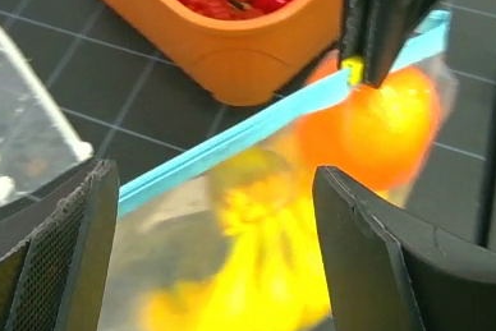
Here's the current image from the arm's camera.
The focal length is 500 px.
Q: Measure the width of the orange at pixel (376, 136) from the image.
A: 7.0 centimetres
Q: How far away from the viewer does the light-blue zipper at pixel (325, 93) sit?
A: 21.2 centimetres
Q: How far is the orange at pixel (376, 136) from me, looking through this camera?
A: 23.6 centimetres
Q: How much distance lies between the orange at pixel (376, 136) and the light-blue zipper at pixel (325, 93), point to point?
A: 4.2 centimetres
